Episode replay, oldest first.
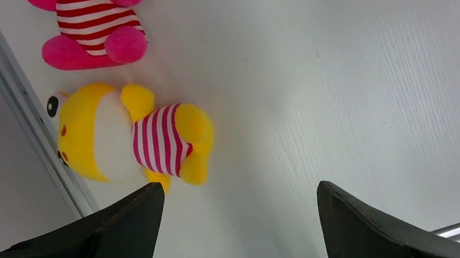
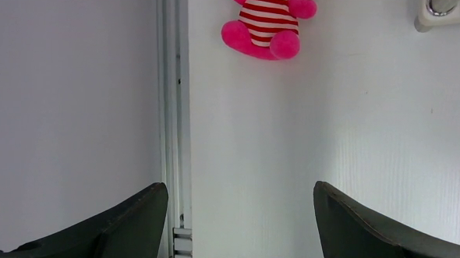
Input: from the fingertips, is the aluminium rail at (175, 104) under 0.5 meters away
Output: Yes
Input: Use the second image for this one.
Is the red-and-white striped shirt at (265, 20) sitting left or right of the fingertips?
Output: right
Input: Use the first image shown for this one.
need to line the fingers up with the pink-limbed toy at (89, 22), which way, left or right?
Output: left
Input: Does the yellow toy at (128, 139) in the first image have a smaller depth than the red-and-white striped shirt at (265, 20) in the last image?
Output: Yes
